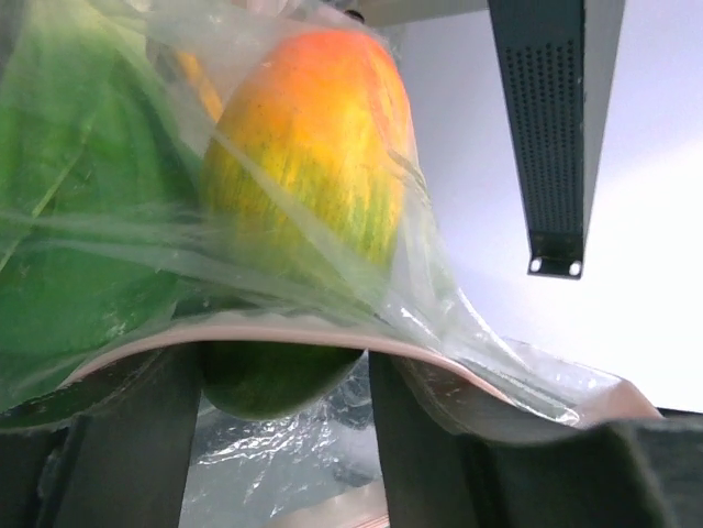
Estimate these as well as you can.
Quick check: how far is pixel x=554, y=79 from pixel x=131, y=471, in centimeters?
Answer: 28.2 centimeters
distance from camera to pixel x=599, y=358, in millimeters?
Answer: 779 millimeters
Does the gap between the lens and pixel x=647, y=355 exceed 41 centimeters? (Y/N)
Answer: Y
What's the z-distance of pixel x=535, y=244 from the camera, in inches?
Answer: 16.9 inches
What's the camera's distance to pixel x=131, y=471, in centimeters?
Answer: 8.0 centimeters
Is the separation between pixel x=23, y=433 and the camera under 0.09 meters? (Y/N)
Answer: Y
